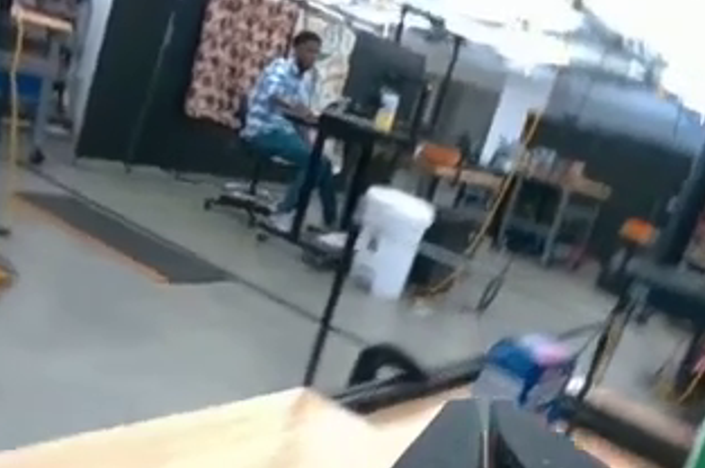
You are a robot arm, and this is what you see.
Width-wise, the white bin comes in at 0.37 m.
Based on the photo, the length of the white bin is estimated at 0.61 m.
